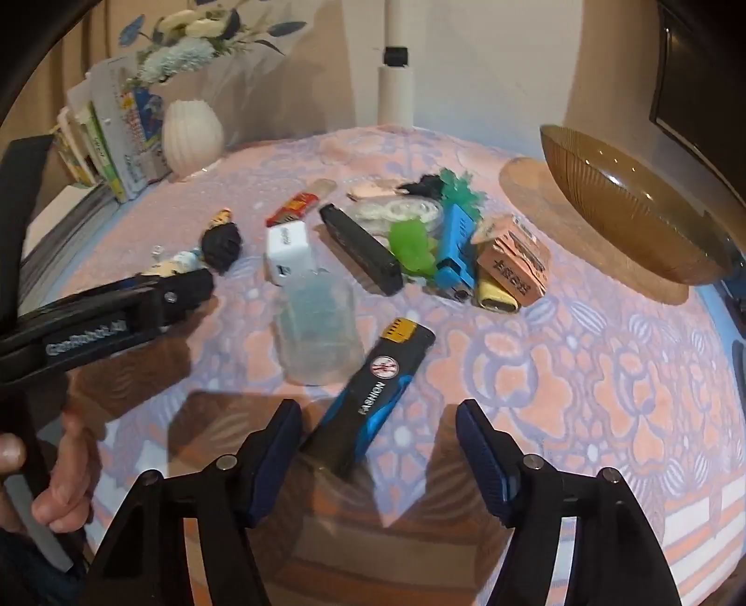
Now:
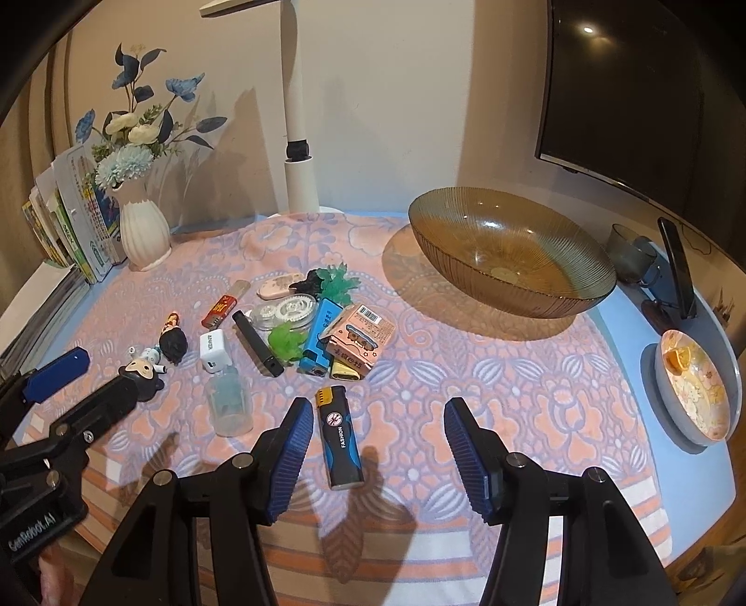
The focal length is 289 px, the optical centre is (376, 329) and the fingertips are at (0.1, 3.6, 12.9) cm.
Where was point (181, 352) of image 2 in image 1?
[232, 256]
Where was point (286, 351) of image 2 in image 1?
[414, 255]
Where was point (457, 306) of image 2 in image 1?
[595, 249]
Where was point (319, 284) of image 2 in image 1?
[440, 189]
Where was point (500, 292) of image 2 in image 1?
[649, 238]
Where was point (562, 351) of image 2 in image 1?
[689, 323]
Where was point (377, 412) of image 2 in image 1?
[544, 360]
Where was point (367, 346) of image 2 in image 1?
[536, 264]
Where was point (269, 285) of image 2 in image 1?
[366, 186]
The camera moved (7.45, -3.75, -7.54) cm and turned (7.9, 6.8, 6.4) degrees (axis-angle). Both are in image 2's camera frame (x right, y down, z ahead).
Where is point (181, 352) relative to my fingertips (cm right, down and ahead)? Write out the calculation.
Match in image 1: (232, 256)
Lens distortion: too large to triangulate
Depth by eye ≈ 24.3 cm
Right of the camera ≈ -19.7 cm
Down from the camera ≈ 2.3 cm
Offset = (right, down, depth) - fingertips = (-19.7, 2.3, 24.3) - (0.1, 3.6, 12.9) = (-19.8, -1.3, 11.4) cm
Would the fingertips close on that exact spot? no
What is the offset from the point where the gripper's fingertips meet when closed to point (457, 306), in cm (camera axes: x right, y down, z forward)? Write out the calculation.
Match in image 1: (595, 249)
Lens distortion: too large to triangulate
Depth by eye ≈ 29.8 cm
Right of the camera ≈ 8.7 cm
Down from the camera ≈ -2.4 cm
Offset = (right, down, depth) - fingertips = (8.7, -2.4, 29.8) - (0.1, 3.6, 12.9) = (8.6, -6.0, 16.9) cm
Would the fingertips close on that exact spot? no
